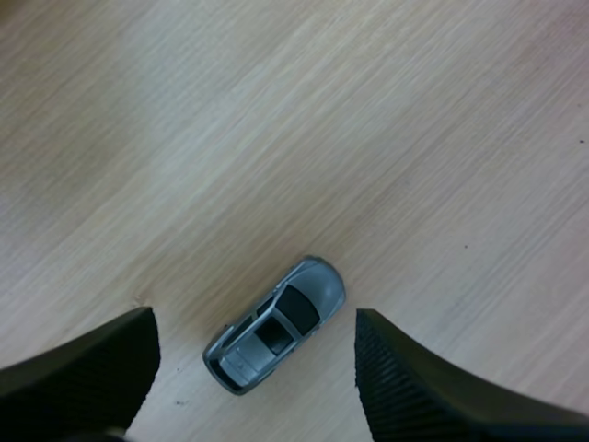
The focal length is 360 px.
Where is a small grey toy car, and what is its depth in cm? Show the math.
Position in the image: (273, 326)
Edges: (217, 379), (334, 269)
Span in the image = sqrt((334 - 217)**2 + (379 - 269)**2) = 161 px
Physical span ~ 6.6 cm
Distance from the camera = focal length * physical span / span in the image = 360 * 6.6 / 161 = 14.8 cm
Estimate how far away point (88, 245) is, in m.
0.157
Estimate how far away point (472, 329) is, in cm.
16.9
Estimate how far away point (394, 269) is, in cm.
16.8
